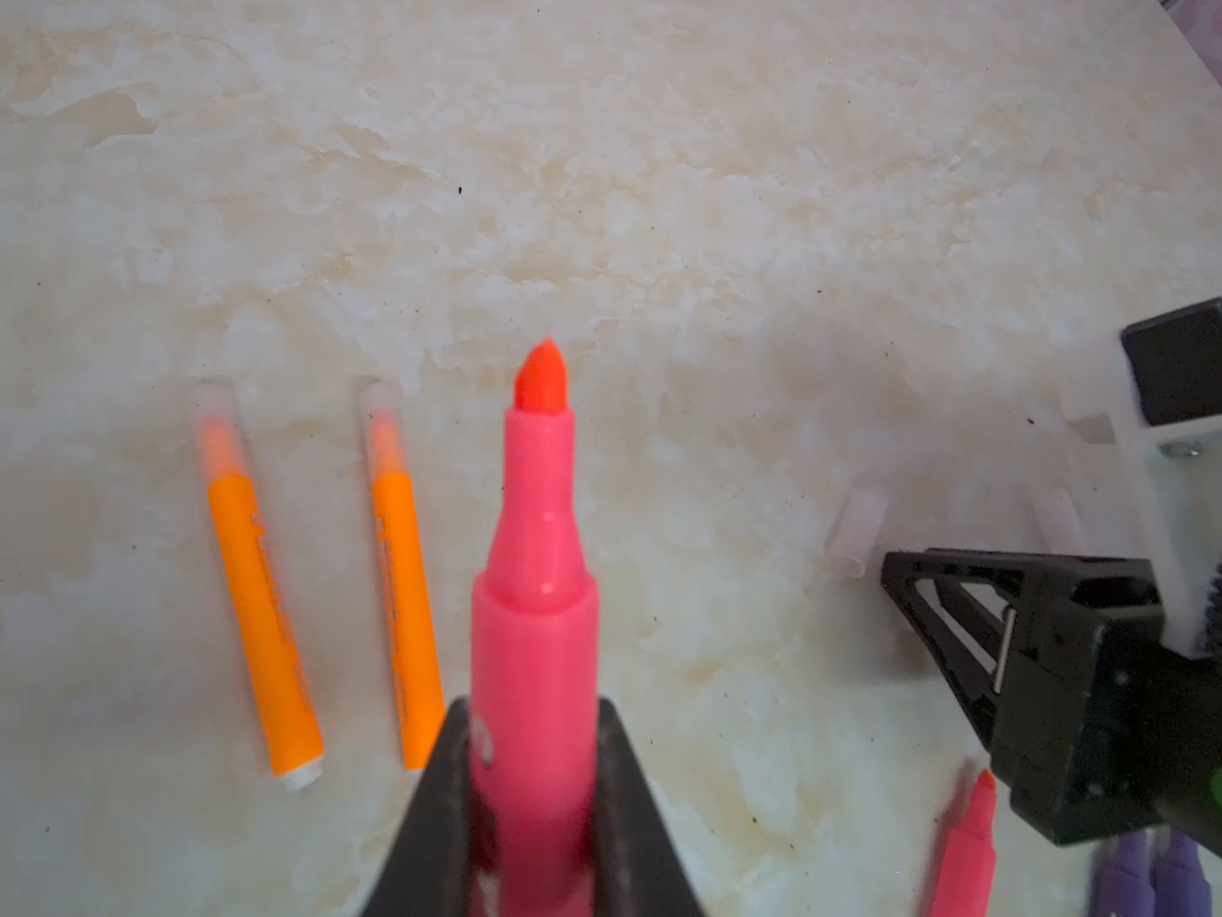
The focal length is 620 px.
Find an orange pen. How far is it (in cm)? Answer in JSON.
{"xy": [270, 652], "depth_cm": 20.4}
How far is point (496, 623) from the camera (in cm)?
6.8
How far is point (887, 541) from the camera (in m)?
0.286
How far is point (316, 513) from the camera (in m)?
0.237
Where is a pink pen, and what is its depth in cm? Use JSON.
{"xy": [534, 598], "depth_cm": 6.7}
